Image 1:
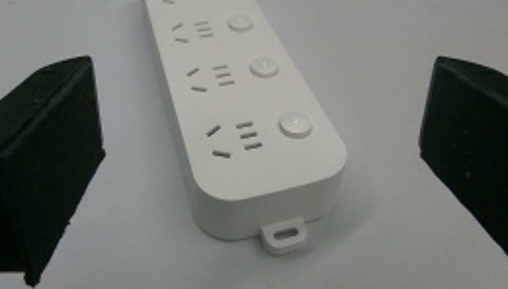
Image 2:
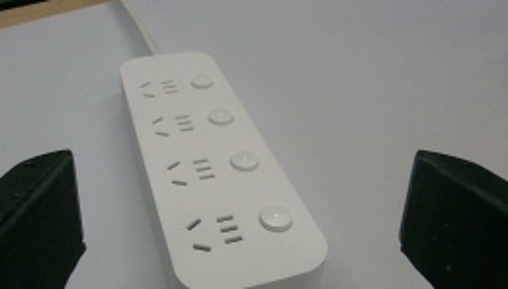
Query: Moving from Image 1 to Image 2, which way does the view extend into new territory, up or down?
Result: up
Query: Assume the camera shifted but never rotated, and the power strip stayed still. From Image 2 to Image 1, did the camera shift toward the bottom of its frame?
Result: yes
